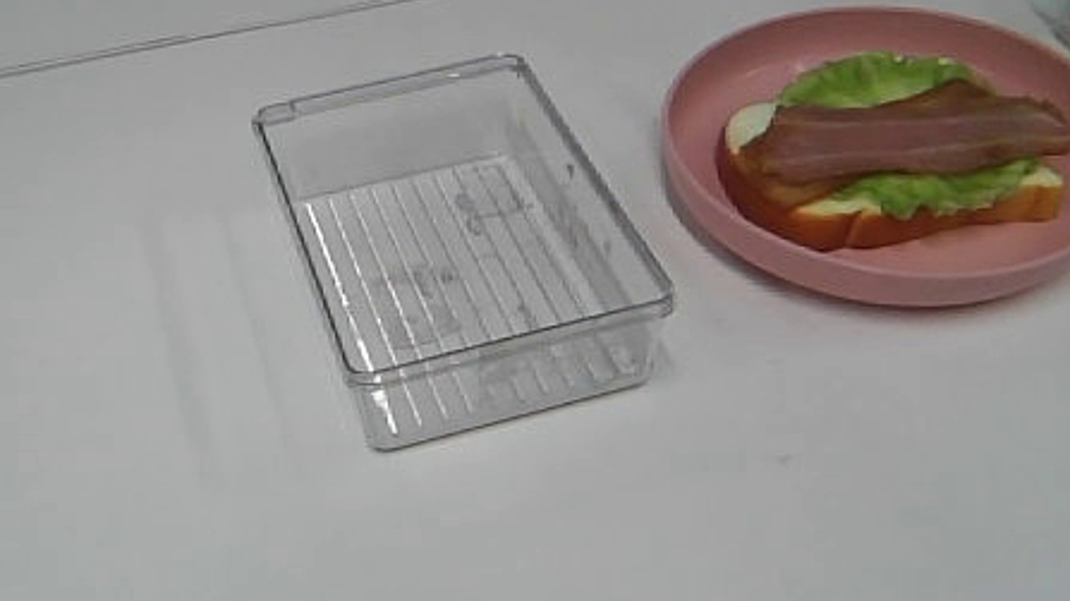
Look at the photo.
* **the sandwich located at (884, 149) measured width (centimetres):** 15.5
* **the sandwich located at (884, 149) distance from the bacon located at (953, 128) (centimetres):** 3.4
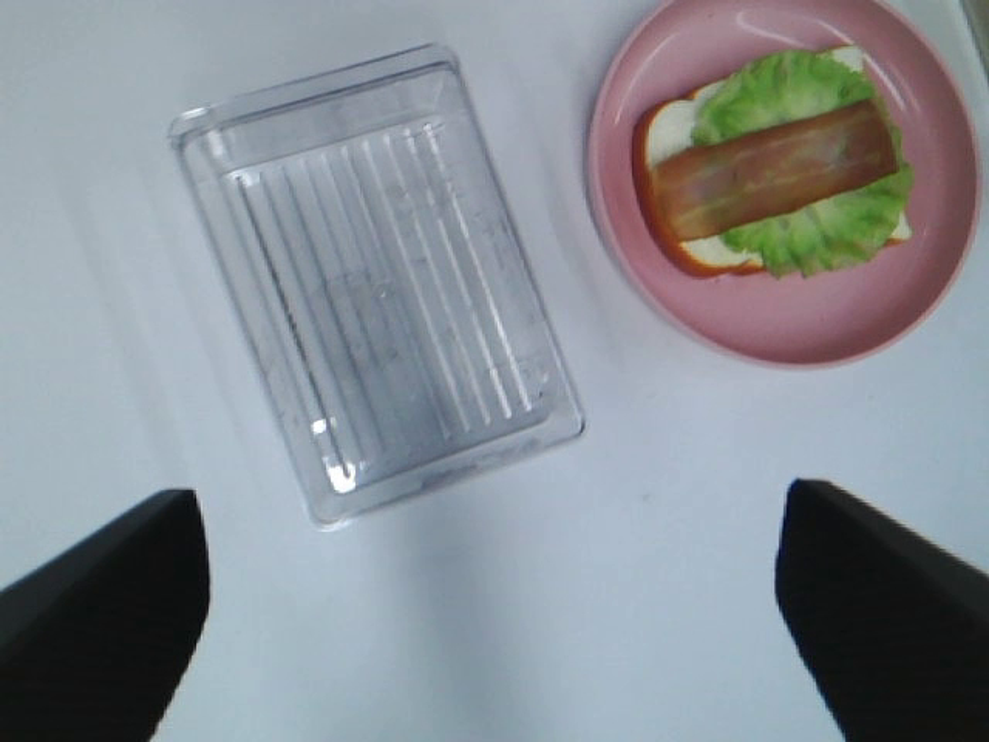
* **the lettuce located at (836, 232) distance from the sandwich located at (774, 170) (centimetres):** 4.6
